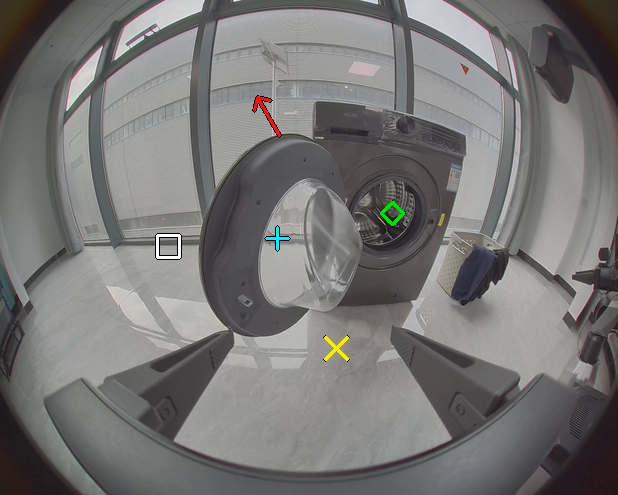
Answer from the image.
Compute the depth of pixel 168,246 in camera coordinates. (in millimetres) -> approx. 1334 mm
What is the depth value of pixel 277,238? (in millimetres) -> approx. 269 mm
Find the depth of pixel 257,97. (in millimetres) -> approx. 919 mm
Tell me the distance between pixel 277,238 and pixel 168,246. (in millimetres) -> approx. 1685 mm
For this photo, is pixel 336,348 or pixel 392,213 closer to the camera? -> pixel 336,348
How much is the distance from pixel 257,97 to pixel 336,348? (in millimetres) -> approx. 1583 mm
